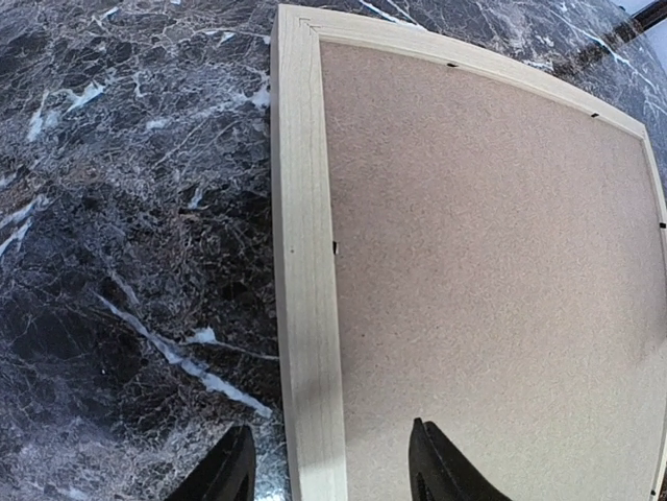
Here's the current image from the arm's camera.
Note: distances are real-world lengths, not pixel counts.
Q: Distance of pixel 115,242 relative to pixel 141,175?
A: 3.0 centimetres
Q: Please tell me the depth of pixel 342,61 as seen from the camera.
A: 14.8 centimetres
Q: Check if pixel 609,260 is closer to camera than pixel 115,242.
A: no
Q: How far apart, point to point, are pixel 342,61 and pixel 609,260?
A: 20.5 centimetres
